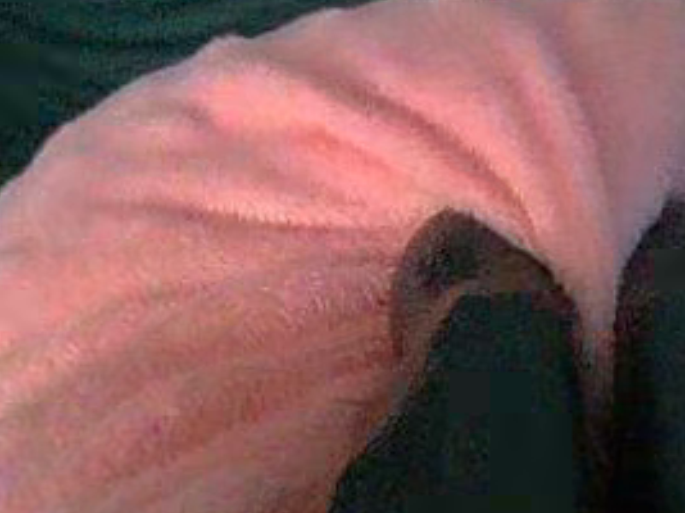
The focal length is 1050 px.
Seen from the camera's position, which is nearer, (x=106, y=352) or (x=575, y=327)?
(x=575, y=327)

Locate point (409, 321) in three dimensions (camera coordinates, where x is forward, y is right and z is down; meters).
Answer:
(0.092, 0.006, 0.006)

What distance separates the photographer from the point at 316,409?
9.7cm

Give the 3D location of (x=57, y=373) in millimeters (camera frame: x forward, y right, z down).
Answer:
(115, -30, 12)

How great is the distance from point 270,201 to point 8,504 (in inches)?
1.59

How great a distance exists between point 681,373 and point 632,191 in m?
0.03

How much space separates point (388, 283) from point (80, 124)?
0.06m

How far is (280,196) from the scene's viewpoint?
0.388 feet

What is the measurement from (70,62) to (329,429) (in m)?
0.59

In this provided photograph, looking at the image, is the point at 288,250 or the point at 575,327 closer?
the point at 575,327

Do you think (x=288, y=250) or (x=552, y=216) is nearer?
(x=552, y=216)

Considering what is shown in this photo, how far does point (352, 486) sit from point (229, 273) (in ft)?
0.17

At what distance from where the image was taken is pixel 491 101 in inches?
4.18

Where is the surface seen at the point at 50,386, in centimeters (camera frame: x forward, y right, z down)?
(11.5, -3.0, 1.3)

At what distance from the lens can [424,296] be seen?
9.2 centimetres

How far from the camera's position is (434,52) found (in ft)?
0.39

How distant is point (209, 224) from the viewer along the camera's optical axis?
0.12m

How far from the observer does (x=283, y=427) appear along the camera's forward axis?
0.311 feet

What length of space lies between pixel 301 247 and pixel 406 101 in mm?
20

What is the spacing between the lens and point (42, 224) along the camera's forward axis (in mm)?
135

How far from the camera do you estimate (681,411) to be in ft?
0.21
